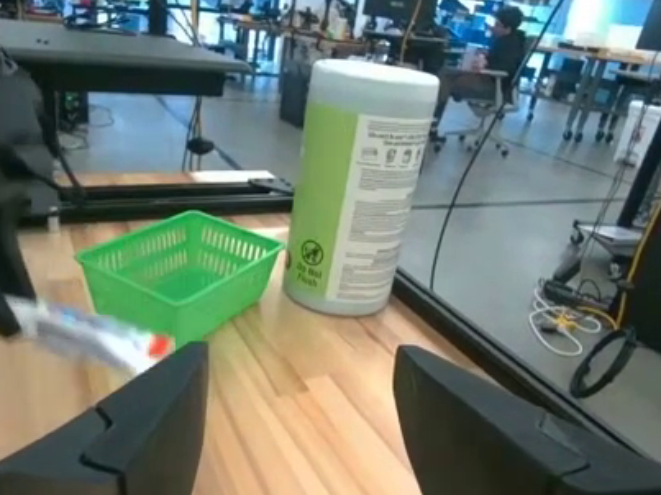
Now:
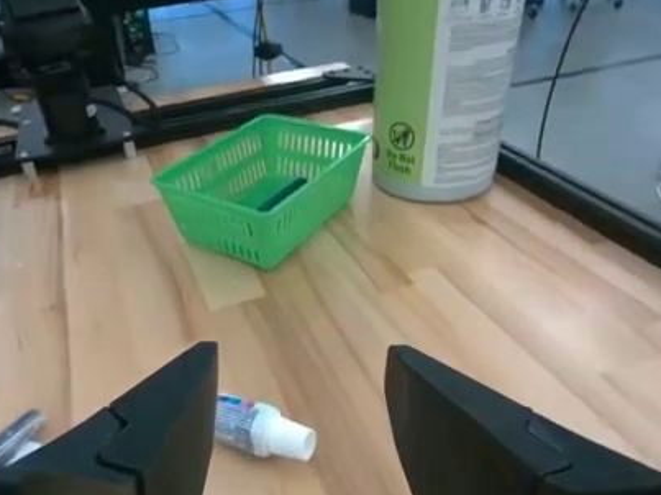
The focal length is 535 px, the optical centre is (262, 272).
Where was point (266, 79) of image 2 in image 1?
[195, 176]
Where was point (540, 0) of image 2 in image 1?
[443, 139]
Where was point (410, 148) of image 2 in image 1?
[319, 264]
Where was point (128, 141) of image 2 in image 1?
[54, 216]
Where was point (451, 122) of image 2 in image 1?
[356, 247]
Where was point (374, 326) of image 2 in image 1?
[268, 426]
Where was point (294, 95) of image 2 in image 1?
[220, 196]
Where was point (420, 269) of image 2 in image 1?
[316, 377]
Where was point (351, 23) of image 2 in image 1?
[279, 130]
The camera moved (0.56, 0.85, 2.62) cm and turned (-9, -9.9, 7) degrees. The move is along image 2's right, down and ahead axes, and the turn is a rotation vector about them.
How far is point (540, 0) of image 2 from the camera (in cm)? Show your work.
In image 1: (443, 139)
Lens distortion: small
Without the rotation = (443, 139) rotated by (9, 9.9, -7) degrees = (542, 0)
Shift in x = 542 − 540 = 2 px, too small to triangulate
Depth ≈ 432.8 cm
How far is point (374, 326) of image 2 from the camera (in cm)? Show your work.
In image 1: (268, 426)
Lens distortion: small
Without the rotation = (268, 426) rotated by (9, 9.9, -7) degrees = (373, 333)
Shift in y = 333 − 326 = 7 px, too small to triangulate
Depth ≈ 33.3 cm
